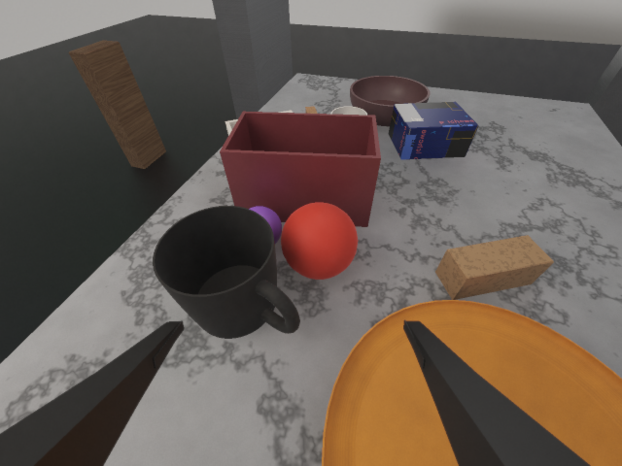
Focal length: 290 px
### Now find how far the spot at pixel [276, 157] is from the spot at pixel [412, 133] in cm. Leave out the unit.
20

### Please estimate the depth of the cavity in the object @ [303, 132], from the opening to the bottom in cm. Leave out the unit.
8

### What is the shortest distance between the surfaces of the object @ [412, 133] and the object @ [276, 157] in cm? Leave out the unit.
7

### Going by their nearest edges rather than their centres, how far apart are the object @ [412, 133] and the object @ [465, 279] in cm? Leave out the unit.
17

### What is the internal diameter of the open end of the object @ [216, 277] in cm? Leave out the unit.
8

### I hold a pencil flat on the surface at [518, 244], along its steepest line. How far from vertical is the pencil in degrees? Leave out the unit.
90

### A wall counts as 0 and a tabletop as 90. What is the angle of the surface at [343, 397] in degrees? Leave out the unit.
66

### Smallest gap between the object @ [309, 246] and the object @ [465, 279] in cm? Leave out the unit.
7

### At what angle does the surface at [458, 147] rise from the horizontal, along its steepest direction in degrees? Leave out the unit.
90

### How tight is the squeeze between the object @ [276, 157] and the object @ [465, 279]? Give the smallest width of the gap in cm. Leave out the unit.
8

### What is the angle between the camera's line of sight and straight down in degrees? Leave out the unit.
43

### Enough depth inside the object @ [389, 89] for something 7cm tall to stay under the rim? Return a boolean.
False

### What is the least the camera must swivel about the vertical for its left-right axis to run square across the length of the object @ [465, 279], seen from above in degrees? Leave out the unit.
79

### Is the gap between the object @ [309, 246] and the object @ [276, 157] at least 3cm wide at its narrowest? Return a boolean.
False

